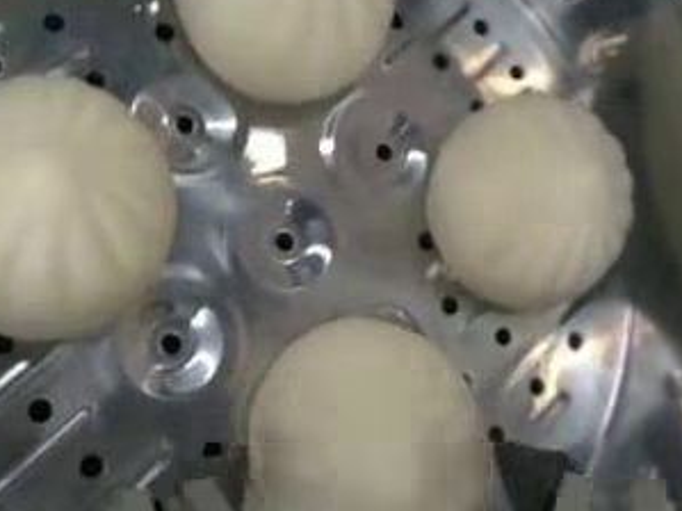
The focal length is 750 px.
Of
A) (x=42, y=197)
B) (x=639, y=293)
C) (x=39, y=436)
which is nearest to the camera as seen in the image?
(x=42, y=197)

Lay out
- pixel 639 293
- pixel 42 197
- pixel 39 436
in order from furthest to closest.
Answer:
pixel 639 293 > pixel 39 436 > pixel 42 197

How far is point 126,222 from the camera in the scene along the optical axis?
20.6cm

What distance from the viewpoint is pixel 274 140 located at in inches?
10.48

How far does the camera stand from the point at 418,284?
0.27 m

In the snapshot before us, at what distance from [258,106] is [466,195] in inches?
3.22

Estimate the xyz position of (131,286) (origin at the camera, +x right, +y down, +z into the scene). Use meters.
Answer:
(-0.059, 0.009, 0.211)

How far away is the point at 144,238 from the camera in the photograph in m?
0.21

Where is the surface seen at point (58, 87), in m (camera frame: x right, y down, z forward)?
(-0.078, -0.046, 0.209)

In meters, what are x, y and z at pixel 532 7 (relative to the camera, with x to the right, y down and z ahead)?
(0.075, -0.096, 0.296)

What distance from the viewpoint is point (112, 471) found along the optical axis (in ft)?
0.75

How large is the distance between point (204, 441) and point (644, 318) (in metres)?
0.16

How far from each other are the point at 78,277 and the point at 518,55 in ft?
0.62

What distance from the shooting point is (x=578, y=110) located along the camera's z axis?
244 mm

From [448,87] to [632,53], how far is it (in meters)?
0.07

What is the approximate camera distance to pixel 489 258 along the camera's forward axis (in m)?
0.23

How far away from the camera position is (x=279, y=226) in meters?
0.26

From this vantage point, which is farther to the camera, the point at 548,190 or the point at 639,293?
the point at 639,293

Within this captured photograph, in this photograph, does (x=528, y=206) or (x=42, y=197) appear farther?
(x=528, y=206)

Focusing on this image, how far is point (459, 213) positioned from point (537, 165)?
0.03 m

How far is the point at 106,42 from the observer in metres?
0.25

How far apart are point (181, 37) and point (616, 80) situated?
157 millimetres

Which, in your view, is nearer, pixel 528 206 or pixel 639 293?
pixel 528 206
